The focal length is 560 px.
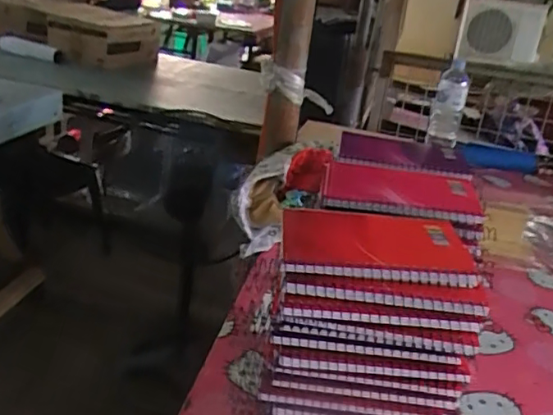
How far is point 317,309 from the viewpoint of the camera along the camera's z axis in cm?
37.1

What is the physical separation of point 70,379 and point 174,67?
1371mm

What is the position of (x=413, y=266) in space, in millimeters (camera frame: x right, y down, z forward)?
(90, 39, 368)

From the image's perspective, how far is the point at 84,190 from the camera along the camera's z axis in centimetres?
233.4

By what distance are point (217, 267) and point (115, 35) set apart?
4.163ft

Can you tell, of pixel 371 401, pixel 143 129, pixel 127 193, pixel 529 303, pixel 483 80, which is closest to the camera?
pixel 371 401

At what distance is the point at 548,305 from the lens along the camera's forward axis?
0.883 metres

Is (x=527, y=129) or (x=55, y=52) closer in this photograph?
(x=527, y=129)

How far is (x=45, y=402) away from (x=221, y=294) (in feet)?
2.076

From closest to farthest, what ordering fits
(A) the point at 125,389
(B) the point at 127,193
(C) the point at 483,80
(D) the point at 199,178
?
(D) the point at 199,178, (C) the point at 483,80, (A) the point at 125,389, (B) the point at 127,193

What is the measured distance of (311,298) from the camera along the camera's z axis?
0.371 meters

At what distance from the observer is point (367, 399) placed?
1.310 feet

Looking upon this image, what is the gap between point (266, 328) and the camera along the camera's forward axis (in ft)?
1.263

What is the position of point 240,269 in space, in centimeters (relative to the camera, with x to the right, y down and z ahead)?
(-10.2, 17.8, 161.8)

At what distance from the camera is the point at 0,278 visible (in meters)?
1.703

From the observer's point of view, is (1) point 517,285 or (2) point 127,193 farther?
(2) point 127,193

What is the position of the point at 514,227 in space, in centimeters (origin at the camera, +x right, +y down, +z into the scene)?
(44.9, 3.8, 106.3)

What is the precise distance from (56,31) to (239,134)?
2.856 feet

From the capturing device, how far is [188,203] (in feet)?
4.042

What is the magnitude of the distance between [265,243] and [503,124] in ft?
3.637

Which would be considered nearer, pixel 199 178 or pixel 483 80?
pixel 199 178

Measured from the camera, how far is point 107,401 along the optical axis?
172.2 cm

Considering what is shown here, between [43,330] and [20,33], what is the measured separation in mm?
1268
